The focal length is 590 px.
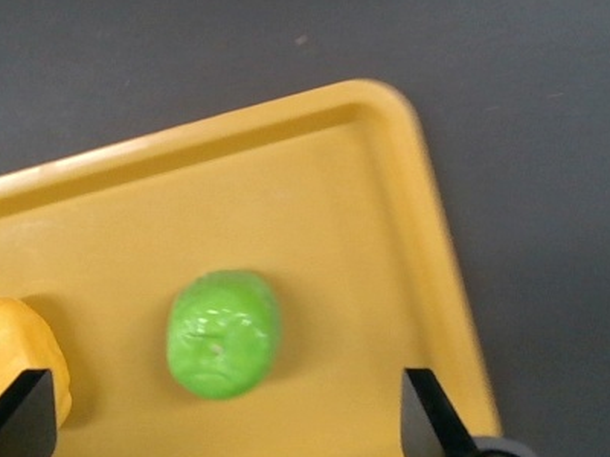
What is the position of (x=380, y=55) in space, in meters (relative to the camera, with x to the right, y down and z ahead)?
(0.050, -0.115, 0.390)

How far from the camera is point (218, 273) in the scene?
375 millimetres

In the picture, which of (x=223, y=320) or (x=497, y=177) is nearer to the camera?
(x=223, y=320)

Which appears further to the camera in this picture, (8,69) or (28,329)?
(8,69)

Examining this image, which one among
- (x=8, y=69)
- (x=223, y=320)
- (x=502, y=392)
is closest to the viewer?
(x=223, y=320)

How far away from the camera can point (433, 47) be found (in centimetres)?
39.2

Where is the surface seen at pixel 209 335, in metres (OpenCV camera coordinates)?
(-0.053, 0.059, 0.329)

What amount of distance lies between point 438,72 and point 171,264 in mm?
218

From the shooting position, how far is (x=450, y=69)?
394 mm

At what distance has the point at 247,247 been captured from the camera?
39.1 cm

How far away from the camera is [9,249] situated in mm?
382

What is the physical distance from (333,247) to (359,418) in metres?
0.114

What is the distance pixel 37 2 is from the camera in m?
0.372

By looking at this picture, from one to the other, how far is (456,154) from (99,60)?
24.6cm

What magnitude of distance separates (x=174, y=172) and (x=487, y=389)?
0.787ft

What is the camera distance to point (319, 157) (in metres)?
0.390

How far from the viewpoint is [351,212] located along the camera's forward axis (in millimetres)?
393

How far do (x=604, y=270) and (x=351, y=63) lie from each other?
0.711 ft

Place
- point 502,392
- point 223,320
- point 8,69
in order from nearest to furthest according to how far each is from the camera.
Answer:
point 223,320 < point 8,69 < point 502,392

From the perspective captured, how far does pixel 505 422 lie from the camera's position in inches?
16.21

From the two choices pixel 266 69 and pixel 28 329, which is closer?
pixel 28 329

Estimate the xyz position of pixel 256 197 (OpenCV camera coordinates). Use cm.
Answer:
(-3.2, -2.1, 38.9)

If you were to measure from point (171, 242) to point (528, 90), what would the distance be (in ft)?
0.845
